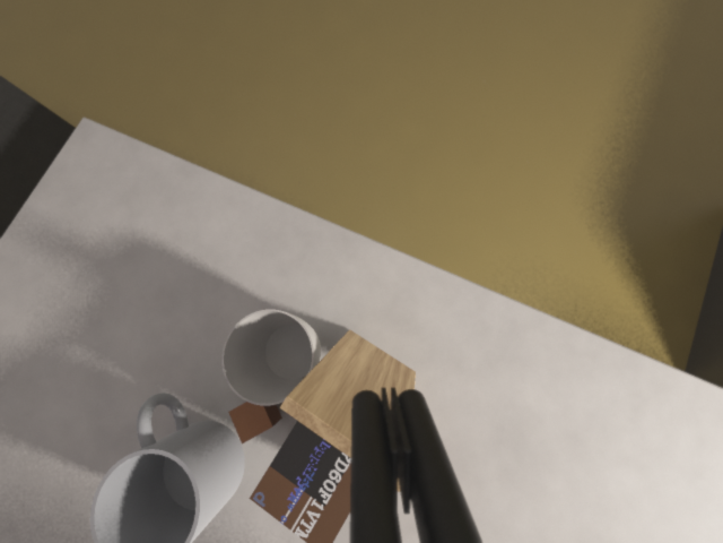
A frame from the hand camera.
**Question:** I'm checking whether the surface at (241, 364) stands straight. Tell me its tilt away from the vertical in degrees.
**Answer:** 4

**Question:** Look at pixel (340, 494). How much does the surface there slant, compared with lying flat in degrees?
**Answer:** 0

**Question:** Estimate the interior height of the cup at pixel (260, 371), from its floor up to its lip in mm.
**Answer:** 75

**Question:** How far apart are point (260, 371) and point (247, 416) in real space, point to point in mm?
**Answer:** 39

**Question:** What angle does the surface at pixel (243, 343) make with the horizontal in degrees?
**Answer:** 86

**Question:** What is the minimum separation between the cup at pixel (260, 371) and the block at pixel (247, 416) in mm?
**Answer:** 11

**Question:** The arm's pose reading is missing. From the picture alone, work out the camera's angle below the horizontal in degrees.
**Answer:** 79

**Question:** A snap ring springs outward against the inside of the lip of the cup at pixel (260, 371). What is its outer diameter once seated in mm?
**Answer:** 69

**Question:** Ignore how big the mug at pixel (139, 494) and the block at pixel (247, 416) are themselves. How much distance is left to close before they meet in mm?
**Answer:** 16

